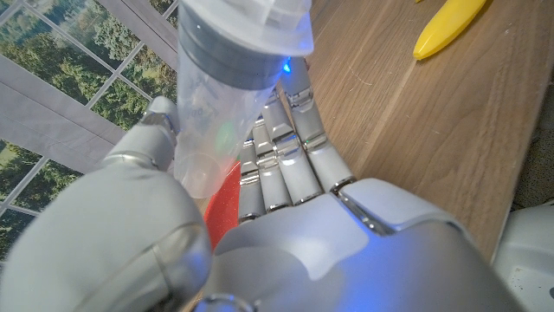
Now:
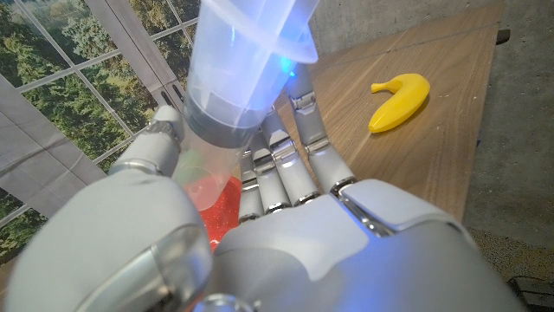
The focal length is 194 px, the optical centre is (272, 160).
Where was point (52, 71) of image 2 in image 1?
[102, 82]
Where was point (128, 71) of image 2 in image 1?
[156, 60]
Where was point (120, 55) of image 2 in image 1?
[145, 46]
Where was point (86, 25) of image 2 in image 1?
[109, 27]
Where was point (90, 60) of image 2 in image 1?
[124, 60]
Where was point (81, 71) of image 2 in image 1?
[122, 74]
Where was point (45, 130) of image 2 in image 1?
[116, 134]
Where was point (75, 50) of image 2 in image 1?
[110, 56]
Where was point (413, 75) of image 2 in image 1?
out of view
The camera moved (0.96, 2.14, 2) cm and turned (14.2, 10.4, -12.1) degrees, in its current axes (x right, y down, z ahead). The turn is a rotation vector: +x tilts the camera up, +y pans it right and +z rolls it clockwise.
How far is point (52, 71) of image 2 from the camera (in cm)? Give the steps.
Same point in image 1: (102, 82)
Lens distortion: small, but non-square pixels can throw off triangulation
Depth by eye ≈ 46.9 cm
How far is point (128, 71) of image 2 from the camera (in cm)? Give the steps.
Same point in image 1: (156, 60)
Lens distortion: small, but non-square pixels can throw off triangulation
Depth by eye ≈ 57.1 cm
